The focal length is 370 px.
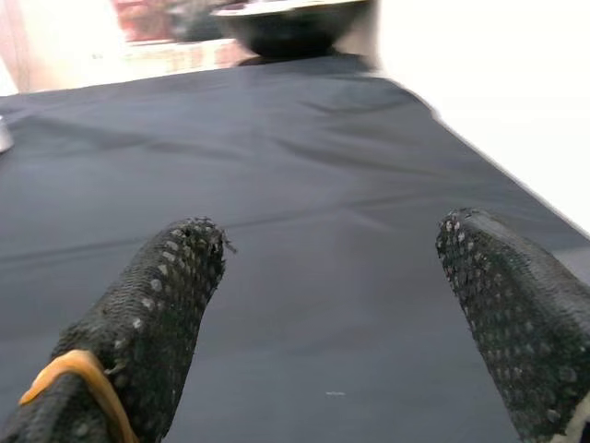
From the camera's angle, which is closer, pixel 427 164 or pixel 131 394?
pixel 131 394

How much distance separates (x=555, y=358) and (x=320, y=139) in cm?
38.8

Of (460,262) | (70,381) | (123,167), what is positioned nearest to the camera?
(70,381)

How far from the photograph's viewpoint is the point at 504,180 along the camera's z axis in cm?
33.1

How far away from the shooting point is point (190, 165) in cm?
40.8

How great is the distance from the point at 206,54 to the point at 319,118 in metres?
0.703

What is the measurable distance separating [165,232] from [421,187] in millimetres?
295

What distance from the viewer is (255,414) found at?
0.592ft

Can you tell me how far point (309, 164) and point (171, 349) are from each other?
13.06 inches

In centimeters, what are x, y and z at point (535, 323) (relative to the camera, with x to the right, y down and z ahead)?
(4.1, 1.8, 6.3)

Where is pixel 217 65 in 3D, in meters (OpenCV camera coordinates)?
(-0.228, -0.431, 1.045)

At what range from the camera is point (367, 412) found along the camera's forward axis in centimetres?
17.8

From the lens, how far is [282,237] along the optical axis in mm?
298

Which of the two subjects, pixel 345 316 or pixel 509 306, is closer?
pixel 509 306

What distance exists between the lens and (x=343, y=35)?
2.798 ft

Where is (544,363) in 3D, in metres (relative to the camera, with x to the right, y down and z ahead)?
(0.041, 0.024, 0.061)

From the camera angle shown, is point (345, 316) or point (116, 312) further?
point (345, 316)

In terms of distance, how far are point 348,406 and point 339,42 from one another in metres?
0.848

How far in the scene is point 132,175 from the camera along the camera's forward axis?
1.317 ft

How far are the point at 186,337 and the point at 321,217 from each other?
0.247m

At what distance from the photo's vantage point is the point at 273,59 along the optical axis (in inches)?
33.19

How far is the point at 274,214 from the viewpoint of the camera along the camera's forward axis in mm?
324

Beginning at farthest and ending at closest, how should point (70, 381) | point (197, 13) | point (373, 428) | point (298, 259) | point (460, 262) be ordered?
point (197, 13)
point (298, 259)
point (373, 428)
point (460, 262)
point (70, 381)
